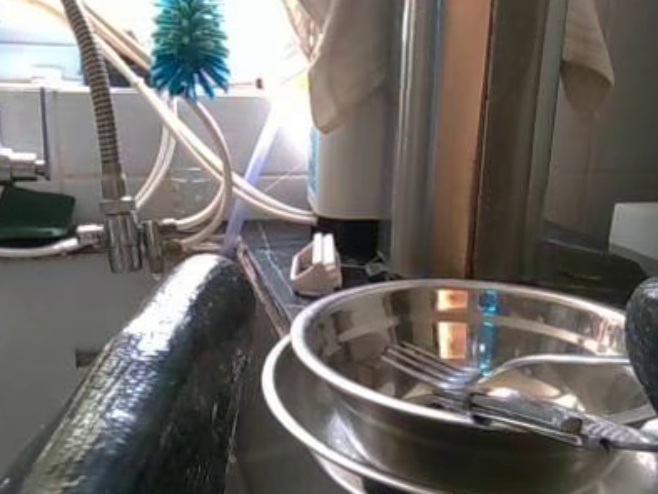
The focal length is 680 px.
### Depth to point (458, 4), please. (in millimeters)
The depth is 437mm.

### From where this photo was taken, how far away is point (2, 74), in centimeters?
64.6cm, roughly.

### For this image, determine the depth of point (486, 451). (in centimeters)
That's 19.5cm.

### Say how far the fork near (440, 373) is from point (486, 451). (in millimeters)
Roughly 90mm.

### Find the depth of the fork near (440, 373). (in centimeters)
The fork near (440, 373) sits about 28.5cm away.

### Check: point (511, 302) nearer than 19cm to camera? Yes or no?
No

